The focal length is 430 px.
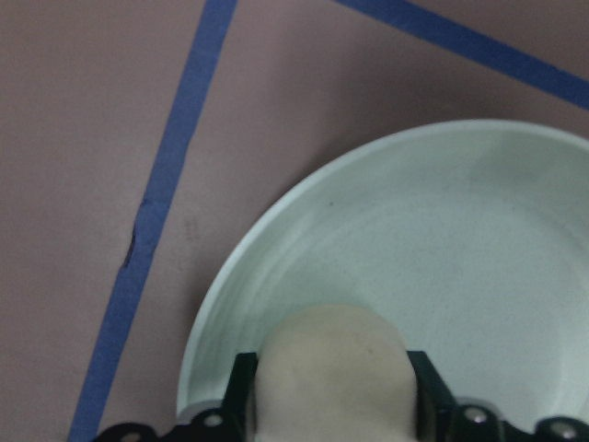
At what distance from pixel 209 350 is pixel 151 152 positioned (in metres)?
0.072

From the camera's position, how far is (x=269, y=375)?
133 mm

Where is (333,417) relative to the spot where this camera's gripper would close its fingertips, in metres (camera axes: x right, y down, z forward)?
(-0.001, 0.001, -0.033)

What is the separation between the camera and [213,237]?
0.156 metres

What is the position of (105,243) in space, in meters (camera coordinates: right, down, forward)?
(-0.070, 0.008, 0.154)

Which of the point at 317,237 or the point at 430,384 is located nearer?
the point at 430,384

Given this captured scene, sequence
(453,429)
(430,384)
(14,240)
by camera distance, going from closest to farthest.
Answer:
(453,429), (430,384), (14,240)

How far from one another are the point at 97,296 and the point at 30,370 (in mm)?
39

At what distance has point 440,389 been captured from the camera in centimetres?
12.6

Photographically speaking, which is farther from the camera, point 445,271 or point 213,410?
point 445,271

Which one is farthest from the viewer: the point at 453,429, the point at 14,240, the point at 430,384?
the point at 14,240

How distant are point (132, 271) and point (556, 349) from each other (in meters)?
0.172

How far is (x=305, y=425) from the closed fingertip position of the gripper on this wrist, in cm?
3.5

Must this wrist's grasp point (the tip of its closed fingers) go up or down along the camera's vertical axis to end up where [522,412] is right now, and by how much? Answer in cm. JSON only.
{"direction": "down", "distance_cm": 2.2}

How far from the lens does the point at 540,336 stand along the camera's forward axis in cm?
17.3

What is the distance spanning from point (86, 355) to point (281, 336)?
0.076m

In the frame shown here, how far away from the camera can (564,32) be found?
158 millimetres

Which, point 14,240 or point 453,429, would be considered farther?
point 14,240

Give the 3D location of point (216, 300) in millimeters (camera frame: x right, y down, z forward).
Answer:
(-26, 25, 134)

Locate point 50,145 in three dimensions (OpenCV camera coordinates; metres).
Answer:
(-0.086, -0.026, 0.148)

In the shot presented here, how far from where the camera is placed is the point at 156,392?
0.164m

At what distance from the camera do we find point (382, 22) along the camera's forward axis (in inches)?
5.95

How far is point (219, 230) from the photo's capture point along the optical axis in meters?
0.156

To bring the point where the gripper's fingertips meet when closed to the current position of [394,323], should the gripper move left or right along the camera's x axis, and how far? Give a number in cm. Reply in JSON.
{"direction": "right", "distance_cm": 2.6}

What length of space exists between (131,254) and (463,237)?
12.5 centimetres

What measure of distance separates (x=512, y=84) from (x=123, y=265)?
0.159m

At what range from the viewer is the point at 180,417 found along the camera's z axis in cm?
13.2
